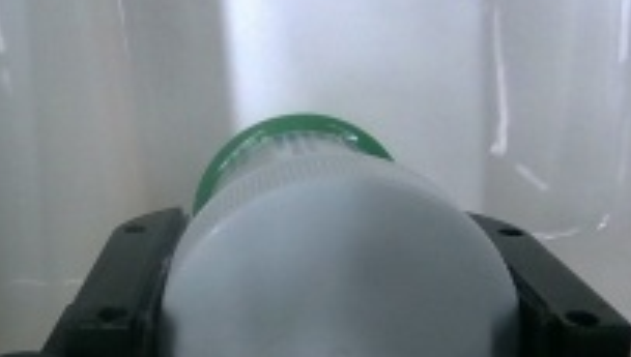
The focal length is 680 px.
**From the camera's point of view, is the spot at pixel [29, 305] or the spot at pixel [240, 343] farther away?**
The spot at pixel [29, 305].

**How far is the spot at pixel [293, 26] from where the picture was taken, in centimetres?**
20.5 cm.

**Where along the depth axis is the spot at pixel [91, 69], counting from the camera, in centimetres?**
19.9 cm.

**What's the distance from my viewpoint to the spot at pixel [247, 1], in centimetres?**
20.2 cm.

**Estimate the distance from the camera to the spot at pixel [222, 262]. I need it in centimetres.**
7.6 cm.

